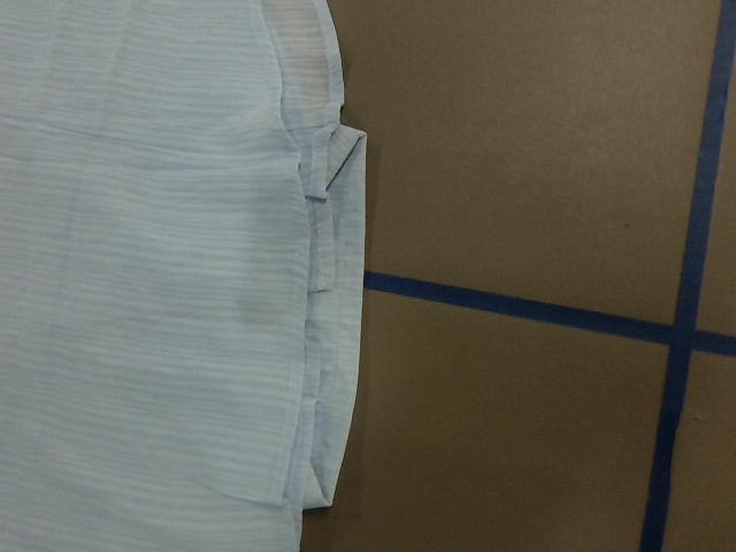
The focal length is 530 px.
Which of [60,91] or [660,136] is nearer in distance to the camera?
[660,136]

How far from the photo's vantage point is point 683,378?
25.7 centimetres

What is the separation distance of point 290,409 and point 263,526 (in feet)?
0.20

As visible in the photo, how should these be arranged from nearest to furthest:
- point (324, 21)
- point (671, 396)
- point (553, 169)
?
point (671, 396) < point (553, 169) < point (324, 21)

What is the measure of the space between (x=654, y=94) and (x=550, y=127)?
0.06 metres

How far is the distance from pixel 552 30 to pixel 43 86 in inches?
12.12

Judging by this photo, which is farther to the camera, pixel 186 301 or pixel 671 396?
pixel 186 301

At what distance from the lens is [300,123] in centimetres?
30.1

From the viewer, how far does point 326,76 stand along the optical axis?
1.000 ft

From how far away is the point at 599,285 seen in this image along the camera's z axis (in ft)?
0.88

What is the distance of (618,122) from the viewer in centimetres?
27.9

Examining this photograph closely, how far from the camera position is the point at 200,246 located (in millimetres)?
303

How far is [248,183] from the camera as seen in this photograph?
302 mm

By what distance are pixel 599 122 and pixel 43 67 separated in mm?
336

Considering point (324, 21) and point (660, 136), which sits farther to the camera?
point (324, 21)

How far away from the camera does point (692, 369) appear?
25.7 centimetres

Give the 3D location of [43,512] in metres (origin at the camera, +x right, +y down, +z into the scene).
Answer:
(-0.181, 0.132, 0.293)

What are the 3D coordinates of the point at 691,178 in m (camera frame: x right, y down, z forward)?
(0.164, -0.049, 0.269)

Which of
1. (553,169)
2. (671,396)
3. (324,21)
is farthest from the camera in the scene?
(324,21)

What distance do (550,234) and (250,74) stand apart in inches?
7.67

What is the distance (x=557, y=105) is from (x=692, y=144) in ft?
0.23

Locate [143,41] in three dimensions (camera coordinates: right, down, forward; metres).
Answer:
(-0.139, -0.143, 0.327)

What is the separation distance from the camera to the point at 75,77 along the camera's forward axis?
12.98 inches
